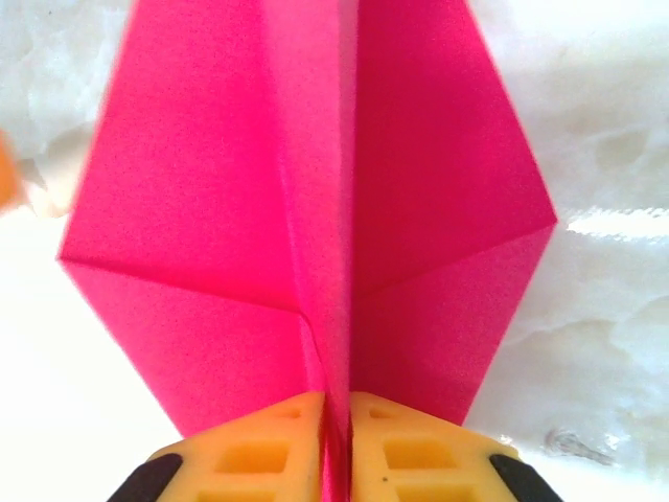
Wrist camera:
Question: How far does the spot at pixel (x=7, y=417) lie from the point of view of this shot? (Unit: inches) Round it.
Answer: 6

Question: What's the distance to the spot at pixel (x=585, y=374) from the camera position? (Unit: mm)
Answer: 93

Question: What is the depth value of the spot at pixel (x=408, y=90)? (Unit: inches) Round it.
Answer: 4

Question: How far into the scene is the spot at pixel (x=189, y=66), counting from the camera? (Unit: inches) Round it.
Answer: 4

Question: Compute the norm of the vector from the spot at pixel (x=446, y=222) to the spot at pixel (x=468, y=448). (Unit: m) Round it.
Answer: 0.05

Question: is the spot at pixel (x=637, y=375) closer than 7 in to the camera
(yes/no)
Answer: Yes

